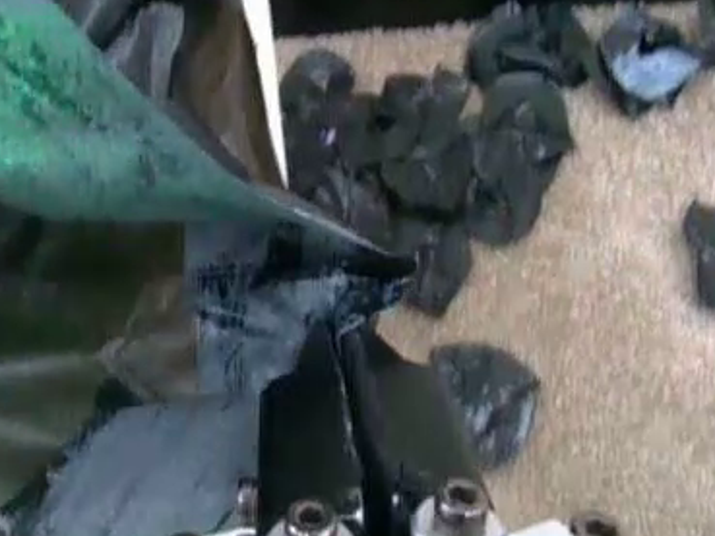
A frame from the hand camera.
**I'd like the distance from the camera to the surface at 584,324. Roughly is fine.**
Seen from the camera, the surface at 584,324 lies at a depth of 39 centimetres.

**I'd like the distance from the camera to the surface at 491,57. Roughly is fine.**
Seen from the camera, the surface at 491,57 lies at a depth of 49 centimetres.

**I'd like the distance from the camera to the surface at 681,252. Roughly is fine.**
Seen from the camera, the surface at 681,252 lies at a depth of 41 centimetres.

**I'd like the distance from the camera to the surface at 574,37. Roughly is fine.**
Seen from the camera, the surface at 574,37 lies at a depth of 49 centimetres.

